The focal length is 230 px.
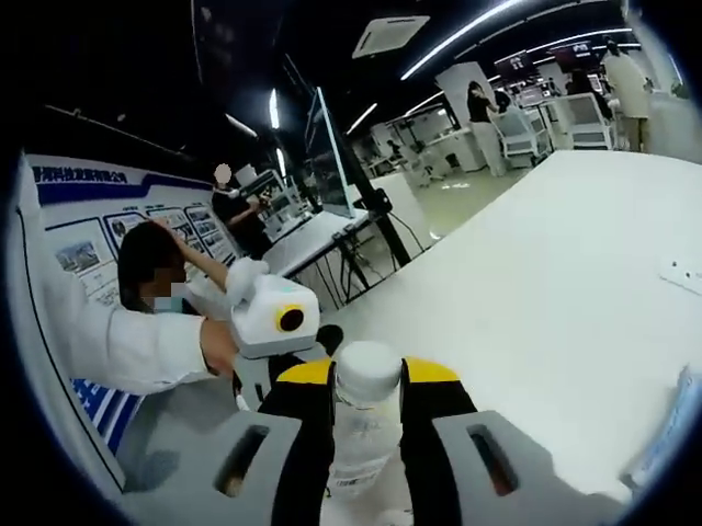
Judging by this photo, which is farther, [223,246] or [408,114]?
[408,114]

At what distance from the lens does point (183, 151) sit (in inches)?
100.83

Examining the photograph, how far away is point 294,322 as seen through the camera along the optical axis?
17.8cm

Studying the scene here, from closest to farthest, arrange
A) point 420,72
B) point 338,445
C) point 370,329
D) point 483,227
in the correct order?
1. point 338,445
2. point 370,329
3. point 483,227
4. point 420,72

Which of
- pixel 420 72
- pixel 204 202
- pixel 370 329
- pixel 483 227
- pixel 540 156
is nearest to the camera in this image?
pixel 370 329

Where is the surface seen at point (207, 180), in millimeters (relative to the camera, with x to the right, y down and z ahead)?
(-3263, -1607, 3892)

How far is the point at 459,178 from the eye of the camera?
373.2cm

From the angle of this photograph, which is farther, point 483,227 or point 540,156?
point 540,156

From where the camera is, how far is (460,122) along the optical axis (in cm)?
430.9

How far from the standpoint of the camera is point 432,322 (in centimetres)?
30.8

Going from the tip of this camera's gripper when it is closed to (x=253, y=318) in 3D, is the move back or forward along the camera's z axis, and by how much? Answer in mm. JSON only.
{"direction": "forward", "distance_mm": 35}

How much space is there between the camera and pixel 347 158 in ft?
1.575

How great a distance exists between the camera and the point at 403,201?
6.185 feet

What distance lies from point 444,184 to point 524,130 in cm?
200.1

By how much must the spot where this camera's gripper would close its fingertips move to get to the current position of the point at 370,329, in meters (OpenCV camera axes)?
(0.001, 0.064, 0.239)

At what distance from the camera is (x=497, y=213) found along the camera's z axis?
0.473 metres

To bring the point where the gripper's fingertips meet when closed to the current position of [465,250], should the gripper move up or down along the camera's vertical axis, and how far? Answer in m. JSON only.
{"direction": "up", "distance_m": 0.067}

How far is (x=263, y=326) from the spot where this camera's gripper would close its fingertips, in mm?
96

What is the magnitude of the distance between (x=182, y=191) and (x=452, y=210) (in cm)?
406.9

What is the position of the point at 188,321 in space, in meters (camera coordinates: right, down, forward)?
(-0.203, 0.076, 0.205)

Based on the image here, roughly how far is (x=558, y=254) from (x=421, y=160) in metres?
4.718

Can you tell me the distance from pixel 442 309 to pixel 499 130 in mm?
2801

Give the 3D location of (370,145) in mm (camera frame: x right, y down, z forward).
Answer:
(168, -2546, 4870)

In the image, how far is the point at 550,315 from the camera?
0.200m

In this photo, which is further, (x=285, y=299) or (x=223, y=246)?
(x=223, y=246)

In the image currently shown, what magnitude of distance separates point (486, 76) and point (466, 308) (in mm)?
5707

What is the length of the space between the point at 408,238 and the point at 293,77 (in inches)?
65.70
